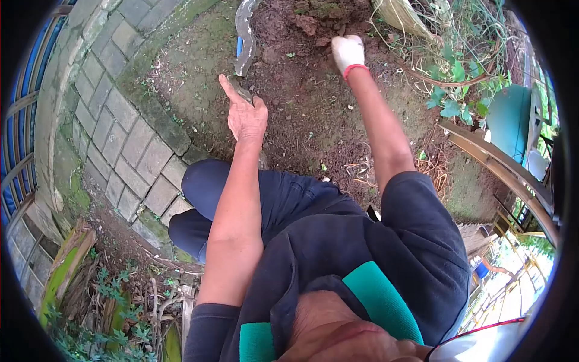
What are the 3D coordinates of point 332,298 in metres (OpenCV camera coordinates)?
(0.055, 0.134, 0.168)

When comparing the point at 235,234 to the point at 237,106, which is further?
the point at 237,106

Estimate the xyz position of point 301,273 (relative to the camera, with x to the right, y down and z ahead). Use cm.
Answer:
(2.2, 11.0, 19.2)

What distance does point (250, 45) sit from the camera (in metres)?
0.31

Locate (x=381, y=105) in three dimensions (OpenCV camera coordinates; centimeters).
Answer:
(17.5, -12.7, 27.8)

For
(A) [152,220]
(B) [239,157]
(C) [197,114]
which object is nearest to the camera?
(B) [239,157]

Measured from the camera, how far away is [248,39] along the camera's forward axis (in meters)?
0.30

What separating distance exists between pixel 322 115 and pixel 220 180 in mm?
325

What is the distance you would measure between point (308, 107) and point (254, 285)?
1.453ft

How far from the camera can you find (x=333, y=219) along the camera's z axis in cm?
25.0

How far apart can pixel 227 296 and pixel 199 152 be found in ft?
1.86

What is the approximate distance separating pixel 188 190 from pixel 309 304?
1.192 ft

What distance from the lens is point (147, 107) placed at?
512mm

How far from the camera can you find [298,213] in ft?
1.30

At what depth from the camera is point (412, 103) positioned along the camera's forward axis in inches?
18.81

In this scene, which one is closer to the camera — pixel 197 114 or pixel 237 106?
pixel 237 106

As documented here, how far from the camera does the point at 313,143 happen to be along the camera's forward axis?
53.6 cm

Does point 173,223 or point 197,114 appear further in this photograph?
point 197,114

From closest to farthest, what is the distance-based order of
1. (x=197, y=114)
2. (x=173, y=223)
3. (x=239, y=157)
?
1. (x=239, y=157)
2. (x=173, y=223)
3. (x=197, y=114)

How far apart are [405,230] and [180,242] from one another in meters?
0.55

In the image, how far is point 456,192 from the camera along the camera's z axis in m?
0.73

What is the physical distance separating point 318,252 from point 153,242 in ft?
3.14

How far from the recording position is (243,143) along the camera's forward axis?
356 mm
